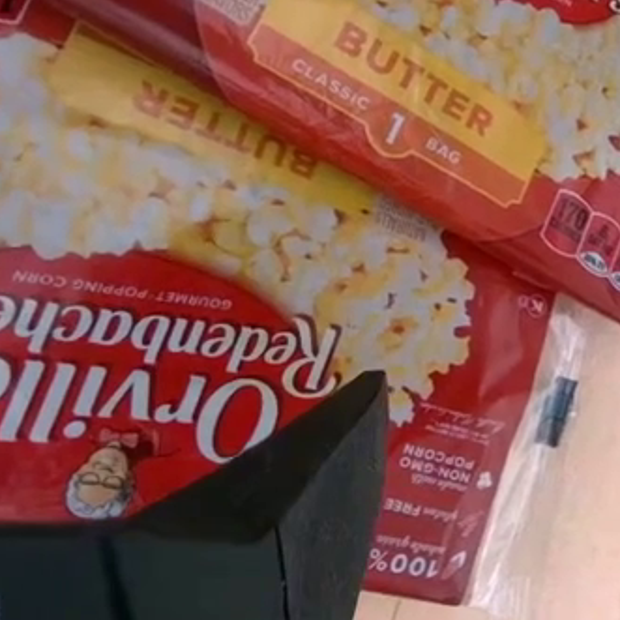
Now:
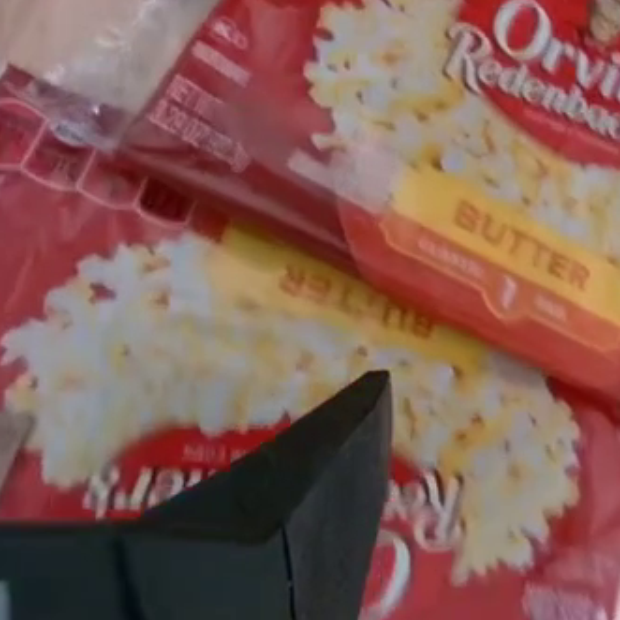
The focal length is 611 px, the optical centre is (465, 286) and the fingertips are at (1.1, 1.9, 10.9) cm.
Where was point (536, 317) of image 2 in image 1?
[428, 160]
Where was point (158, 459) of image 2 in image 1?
out of view
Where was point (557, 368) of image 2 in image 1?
[451, 219]
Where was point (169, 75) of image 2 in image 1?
out of view
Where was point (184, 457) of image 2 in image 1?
[16, 283]
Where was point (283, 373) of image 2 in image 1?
[136, 201]
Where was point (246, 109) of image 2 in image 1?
out of view
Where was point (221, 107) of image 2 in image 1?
out of view
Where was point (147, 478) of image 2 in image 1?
out of view
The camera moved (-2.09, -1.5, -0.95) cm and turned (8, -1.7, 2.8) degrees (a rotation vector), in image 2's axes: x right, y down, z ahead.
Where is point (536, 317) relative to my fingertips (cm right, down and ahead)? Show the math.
In image 1: (428, 160)
Lens distortion: small
Corrected for the turn = (428, 160) rotated by (-8, 1.7, -2.8) degrees = (443, 249)
Shift in x = 443 - 536 = -93 px
Pixels from centre = 443 - 465 = -22 px
Depth = (focal length * move right - pixels from centre * move ahead) / shift = (611 * (-2.09) - (-22) * (-0.95)) / (-93) = (-1276.99 - 20.9) / (-93) = -1297.89 / (-93) = 14.0 cm
Right of the camera = (x - centre x) * depth / focal length = (536 - 465) * 14.0 / 611 = 1.6 cm
Down from the camera = (y - centre y) * depth / focal length = (317 - 286) * 14.0 / 611 = 0.7 cm
From the fingertips = (right, down, depth) - fingertips = (1.6, 0.7, 14.0) - (1.1, 1.9, 10.9) = (0.5, -1.2, 3.1) cm
Between the fingers? no
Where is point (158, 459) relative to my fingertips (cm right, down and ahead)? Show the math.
In image 1: out of view, so can't triangulate
Estimated depth ~ 11.4 cm
Right of the camera = (x - centre x) * depth / focal length = (158 - 465) * 11.4 / 611 = -5.7 cm
Down from the camera = (y - centre y) * depth / focal length = (459 - 286) * 11.4 / 611 = 3.2 cm
From the fingertips = (right, down, depth) - fingertips = (-5.7, 3.2, 11.4) - (1.1, 1.9, 10.9) = (-6.8, 1.3, 0.5) cm
Between the fingers? no
